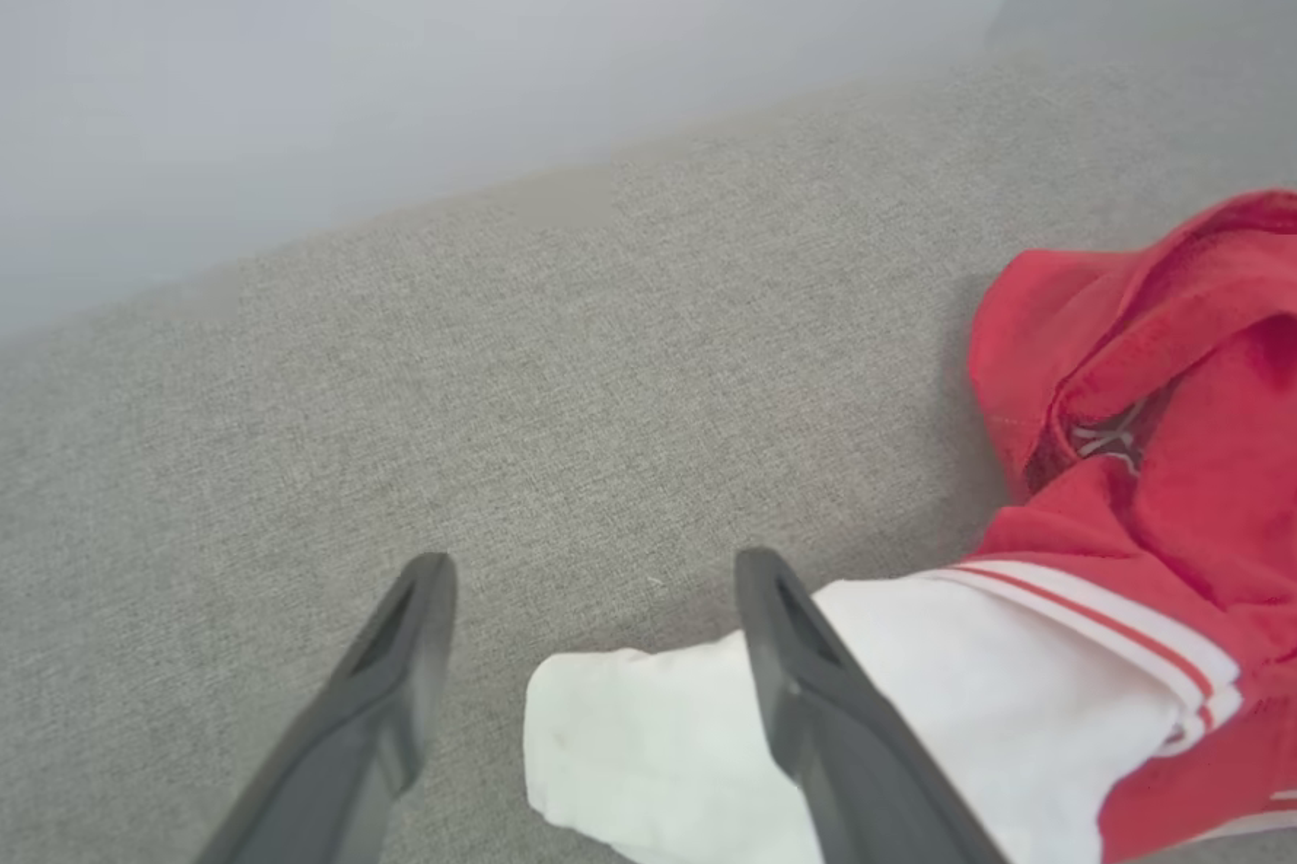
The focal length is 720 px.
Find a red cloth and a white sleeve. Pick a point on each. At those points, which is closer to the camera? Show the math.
Red cloth: at (1261, 382), depth ≈ 17.7 cm
White sleeve: at (1041, 717), depth ≈ 13.4 cm
Depths: 13.4 < 17.7
Closer: white sleeve
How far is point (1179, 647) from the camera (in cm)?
12.9
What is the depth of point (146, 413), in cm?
25.5
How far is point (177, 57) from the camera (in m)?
0.341
